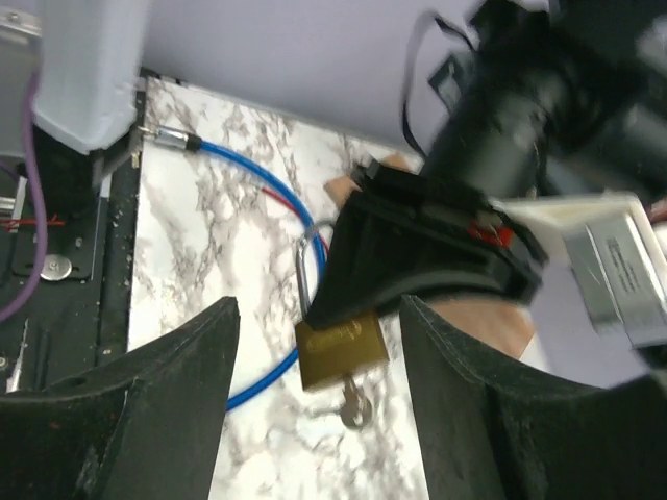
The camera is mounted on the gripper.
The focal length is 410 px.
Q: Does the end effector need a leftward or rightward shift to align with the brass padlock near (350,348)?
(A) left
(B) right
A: (B) right
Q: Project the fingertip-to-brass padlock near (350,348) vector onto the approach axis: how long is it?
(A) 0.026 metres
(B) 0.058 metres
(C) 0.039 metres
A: (A) 0.026 metres
